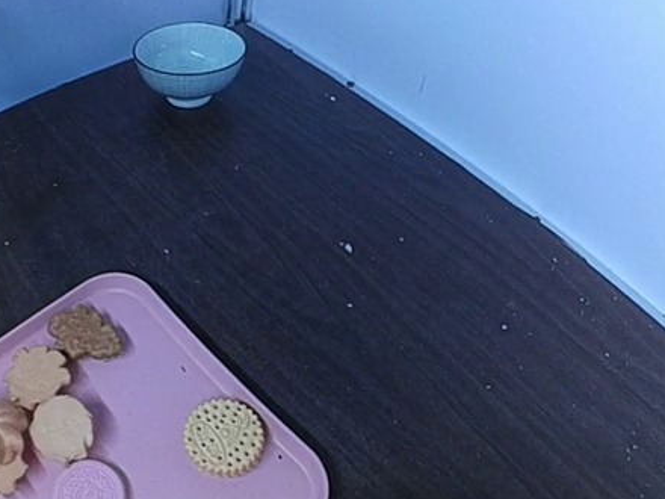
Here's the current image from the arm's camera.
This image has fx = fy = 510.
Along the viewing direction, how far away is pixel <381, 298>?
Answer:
38.1 centimeters
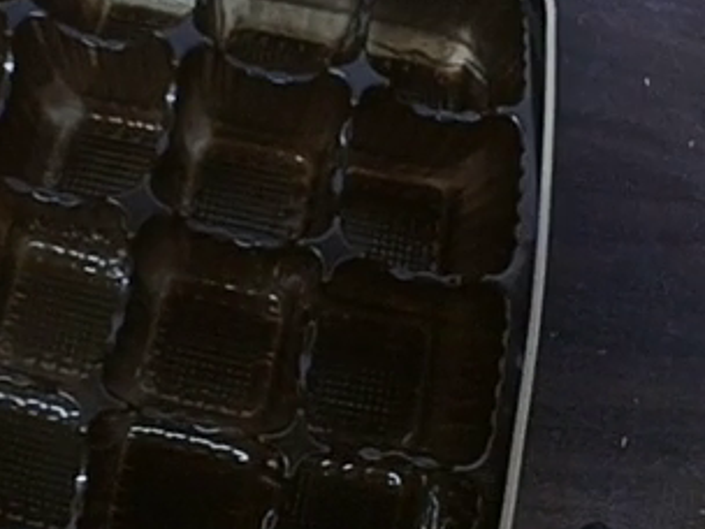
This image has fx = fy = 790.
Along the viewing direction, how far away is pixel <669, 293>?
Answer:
24.0 centimeters
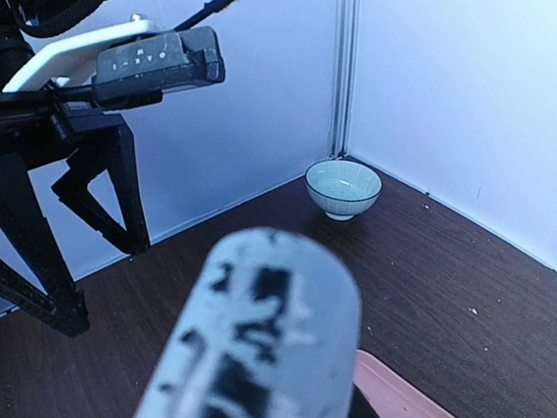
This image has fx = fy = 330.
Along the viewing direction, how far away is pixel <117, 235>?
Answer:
19.1 centimeters
